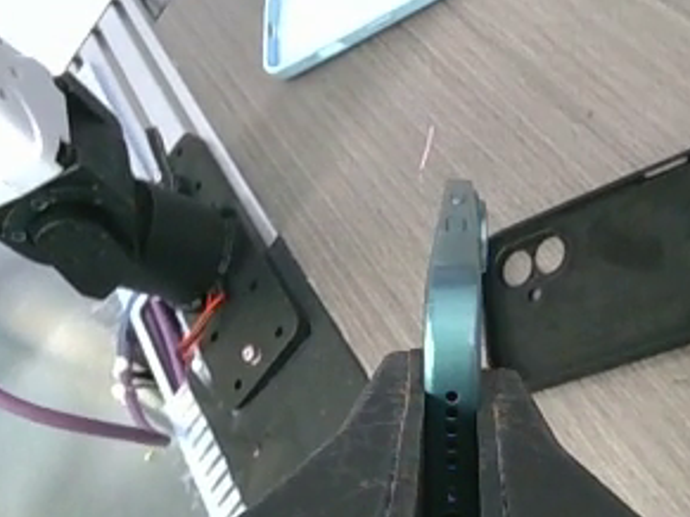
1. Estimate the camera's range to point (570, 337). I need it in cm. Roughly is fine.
38cm
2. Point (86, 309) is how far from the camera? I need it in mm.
681mm
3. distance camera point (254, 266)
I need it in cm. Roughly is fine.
54cm
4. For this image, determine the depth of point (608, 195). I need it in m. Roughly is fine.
0.39m
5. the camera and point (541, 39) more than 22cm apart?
Yes
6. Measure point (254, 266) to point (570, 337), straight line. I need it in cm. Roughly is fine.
22cm
